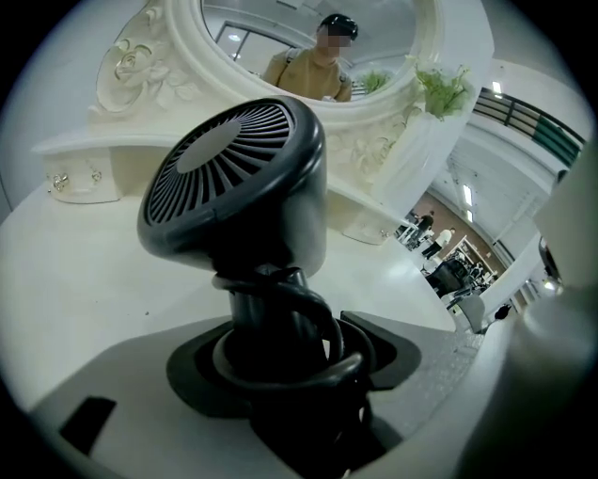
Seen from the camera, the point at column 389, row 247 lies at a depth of 35 cm.
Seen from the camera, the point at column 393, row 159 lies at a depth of 22 cm.
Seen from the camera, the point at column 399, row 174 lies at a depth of 22 cm.
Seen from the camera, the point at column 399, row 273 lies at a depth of 27 cm.
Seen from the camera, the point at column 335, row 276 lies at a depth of 19 cm.
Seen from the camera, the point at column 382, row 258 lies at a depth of 28 cm.
